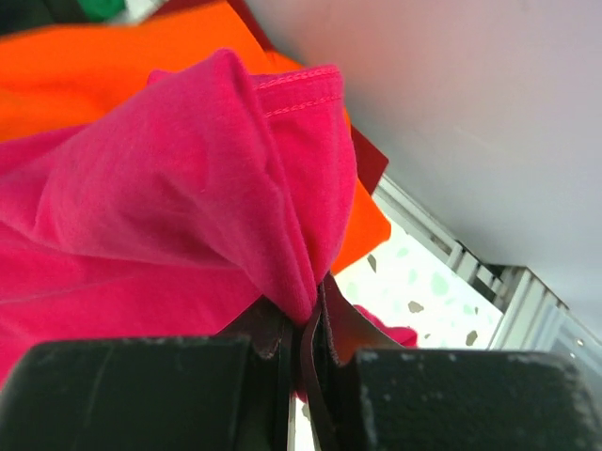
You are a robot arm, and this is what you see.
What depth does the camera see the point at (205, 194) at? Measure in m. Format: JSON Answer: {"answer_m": 0.109}
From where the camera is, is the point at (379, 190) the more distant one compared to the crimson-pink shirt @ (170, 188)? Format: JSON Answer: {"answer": true}
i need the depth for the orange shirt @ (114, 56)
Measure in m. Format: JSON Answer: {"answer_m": 0.216}
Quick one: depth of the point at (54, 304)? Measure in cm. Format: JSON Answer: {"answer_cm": 17.5}
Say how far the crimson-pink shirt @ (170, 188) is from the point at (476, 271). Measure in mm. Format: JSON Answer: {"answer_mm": 398}
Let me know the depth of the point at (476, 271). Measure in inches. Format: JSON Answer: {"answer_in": 16.9}
